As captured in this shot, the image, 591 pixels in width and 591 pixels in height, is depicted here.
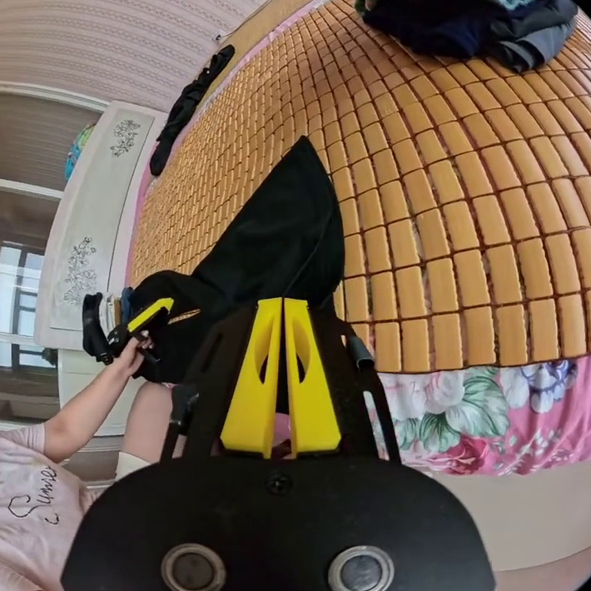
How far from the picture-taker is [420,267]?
0.15m

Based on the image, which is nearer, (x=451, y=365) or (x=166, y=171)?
(x=451, y=365)

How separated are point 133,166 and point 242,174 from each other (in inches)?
54.85

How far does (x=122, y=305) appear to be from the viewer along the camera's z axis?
792mm

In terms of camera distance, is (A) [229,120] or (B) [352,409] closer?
(B) [352,409]

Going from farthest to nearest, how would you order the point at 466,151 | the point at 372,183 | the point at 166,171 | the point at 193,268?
the point at 166,171, the point at 193,268, the point at 372,183, the point at 466,151

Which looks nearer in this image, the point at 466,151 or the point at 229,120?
the point at 466,151

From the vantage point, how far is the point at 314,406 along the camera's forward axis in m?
0.07

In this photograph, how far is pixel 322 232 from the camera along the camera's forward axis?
0.21 meters

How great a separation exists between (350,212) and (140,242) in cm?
105.9

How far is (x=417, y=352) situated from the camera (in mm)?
147

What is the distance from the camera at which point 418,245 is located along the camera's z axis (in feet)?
0.51

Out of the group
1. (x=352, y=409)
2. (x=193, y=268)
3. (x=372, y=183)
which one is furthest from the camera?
(x=193, y=268)

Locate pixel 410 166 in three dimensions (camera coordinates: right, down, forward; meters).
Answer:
(0.095, -0.104, 0.160)

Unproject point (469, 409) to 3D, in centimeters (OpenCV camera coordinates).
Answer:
(11.5, 7.2, 11.7)

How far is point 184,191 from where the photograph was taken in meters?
0.54

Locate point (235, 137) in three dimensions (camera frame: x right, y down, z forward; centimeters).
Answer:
(-11.4, -31.4, 39.2)

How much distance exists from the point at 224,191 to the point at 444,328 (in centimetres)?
40.0

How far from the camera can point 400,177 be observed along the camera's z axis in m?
0.17

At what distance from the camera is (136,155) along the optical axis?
1.16 meters

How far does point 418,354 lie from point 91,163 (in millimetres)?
1783

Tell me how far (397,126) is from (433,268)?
13.7cm

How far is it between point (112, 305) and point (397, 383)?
103.3cm
